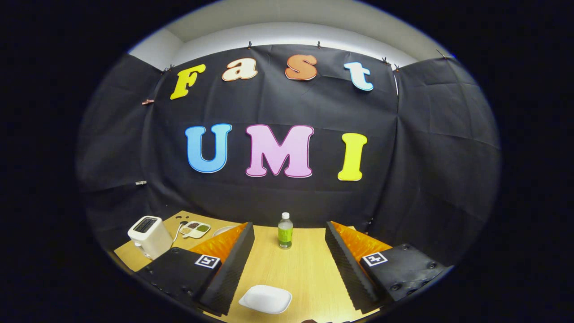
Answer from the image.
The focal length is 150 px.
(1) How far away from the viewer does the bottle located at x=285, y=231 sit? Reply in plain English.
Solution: The bottle located at x=285, y=231 sits about 21.1 inches away.
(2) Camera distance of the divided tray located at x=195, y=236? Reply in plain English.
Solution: 21.6 inches from the camera.
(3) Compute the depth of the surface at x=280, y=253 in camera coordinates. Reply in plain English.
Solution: Looks like 21.0 inches.
